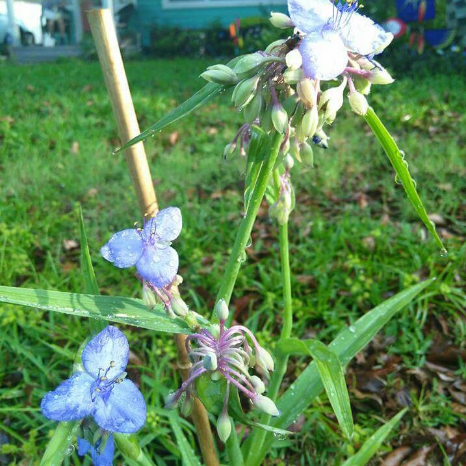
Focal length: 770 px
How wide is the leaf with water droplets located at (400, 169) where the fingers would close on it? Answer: Close to 0.007 metres.
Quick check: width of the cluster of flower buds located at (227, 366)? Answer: I'd put it at 0.061 metres.
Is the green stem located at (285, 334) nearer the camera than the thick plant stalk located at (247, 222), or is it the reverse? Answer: The thick plant stalk.
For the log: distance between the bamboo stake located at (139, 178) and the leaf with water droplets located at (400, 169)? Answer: Estimated: 0.133 metres.
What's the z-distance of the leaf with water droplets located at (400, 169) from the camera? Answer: The depth is 0.341 metres.
